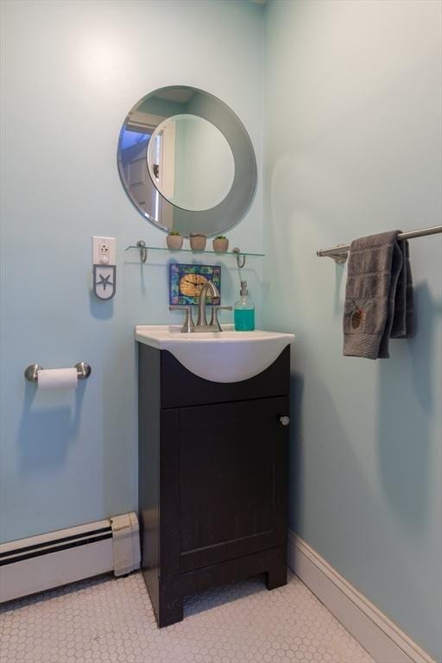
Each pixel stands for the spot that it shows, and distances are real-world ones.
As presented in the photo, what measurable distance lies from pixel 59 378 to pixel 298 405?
88 cm

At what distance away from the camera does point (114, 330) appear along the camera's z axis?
54.9 inches

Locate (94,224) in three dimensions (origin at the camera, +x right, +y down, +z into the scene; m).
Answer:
(-0.47, -0.40, 1.35)

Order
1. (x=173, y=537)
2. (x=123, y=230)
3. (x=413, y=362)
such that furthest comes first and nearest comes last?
(x=123, y=230) > (x=173, y=537) > (x=413, y=362)

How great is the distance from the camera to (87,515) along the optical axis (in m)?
1.37

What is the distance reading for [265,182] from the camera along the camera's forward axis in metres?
1.61

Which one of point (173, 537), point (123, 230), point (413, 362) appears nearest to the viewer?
point (413, 362)

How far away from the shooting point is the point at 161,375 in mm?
1093

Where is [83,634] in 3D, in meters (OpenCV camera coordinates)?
(-0.43, 0.95, 1.12)

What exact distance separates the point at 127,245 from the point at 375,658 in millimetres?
1557

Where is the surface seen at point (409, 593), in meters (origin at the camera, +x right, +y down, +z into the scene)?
(0.50, 0.70, 0.96)

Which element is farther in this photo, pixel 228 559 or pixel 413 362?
pixel 228 559

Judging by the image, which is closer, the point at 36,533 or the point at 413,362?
the point at 413,362

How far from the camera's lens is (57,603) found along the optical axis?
4.08ft

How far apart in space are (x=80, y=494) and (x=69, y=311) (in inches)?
27.3

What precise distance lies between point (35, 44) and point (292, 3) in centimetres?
98

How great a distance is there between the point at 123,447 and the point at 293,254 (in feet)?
3.35

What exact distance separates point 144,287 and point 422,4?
116 cm

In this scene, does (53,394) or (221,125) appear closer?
(53,394)

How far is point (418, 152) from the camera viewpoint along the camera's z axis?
0.92 m

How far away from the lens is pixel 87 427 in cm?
137

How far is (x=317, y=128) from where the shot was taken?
1.27 m

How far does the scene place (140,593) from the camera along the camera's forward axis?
1293 mm
